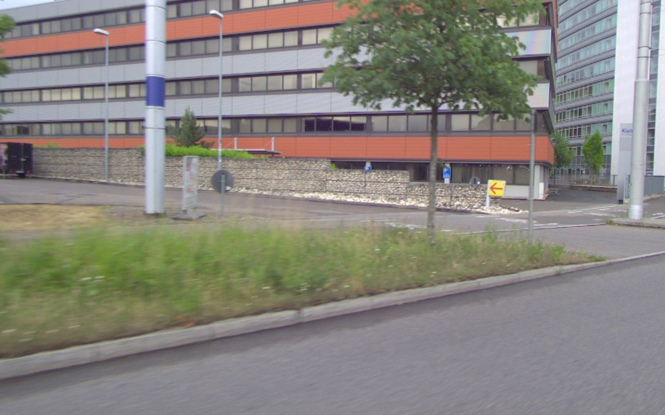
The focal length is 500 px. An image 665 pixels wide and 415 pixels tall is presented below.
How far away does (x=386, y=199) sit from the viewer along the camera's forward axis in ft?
70.5

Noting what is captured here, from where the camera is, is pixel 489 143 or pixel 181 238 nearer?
pixel 181 238

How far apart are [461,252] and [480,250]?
0.42 metres

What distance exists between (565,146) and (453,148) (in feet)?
88.0

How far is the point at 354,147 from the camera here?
44.9m

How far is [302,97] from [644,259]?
129 feet

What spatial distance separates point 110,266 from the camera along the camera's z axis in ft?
18.7

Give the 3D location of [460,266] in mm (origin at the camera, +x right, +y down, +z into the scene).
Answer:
(2035, 900, 7973)

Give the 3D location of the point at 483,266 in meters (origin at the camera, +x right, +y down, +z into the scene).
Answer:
(2.40, 0.90, 7.98)

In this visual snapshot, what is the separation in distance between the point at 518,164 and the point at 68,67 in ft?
169

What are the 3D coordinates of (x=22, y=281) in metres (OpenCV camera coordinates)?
(-3.26, 0.75, 5.48)

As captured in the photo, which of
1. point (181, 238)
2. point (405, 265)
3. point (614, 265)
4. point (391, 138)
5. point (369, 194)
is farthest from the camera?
point (391, 138)

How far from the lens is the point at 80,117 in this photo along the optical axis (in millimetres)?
59497

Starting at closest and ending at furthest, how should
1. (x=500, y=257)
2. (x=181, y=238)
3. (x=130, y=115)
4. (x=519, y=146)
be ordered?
(x=181, y=238) < (x=500, y=257) < (x=519, y=146) < (x=130, y=115)

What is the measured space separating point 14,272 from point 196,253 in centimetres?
185

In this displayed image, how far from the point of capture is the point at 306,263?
708 cm

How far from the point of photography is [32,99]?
6951cm

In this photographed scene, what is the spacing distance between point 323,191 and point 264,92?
27.1 m

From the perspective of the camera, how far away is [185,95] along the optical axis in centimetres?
5306

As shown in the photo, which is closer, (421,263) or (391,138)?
(421,263)

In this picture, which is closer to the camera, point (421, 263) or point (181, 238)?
point (181, 238)

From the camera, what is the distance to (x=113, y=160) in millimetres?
29855

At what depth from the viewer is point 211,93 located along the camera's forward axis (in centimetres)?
5164
